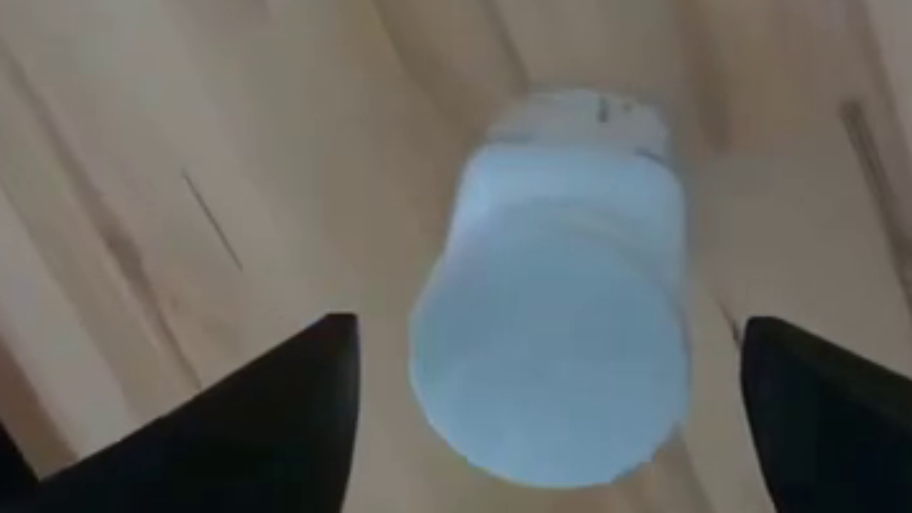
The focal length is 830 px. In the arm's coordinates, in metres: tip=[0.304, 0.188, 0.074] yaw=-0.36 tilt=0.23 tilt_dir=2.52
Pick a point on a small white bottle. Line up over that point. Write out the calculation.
Small white bottle: pixel (553, 322)
Going straight down, the gripper lands at: (579, 326)
Error right in the picture ≈ -0.003 m
Error up in the picture ≈ 0.000 m
Picture right, in the arm's axes = (cos(yaw), sin(yaw)) = (cos(-0.36), sin(-0.36)) = (0.936, -0.352)
Picture up, in the arm's axes = (-sin(yaw), cos(yaw)) = (0.352, 0.936)
Move = error right · picture right + error up · picture up = -0.003 · (0.936, -0.352) + 0.000 · (0.352, 0.936) = (-0.003, 0.001) m
New position = tip + move = (0.304, 0.188) + (-0.003, 0.001) = (0.301, 0.189) m
Distance to move = √((-0.003)² + 0.001²) = 0.003 m
Already lined up (within 0.02 m)? 0.003 < 0.02, so yes
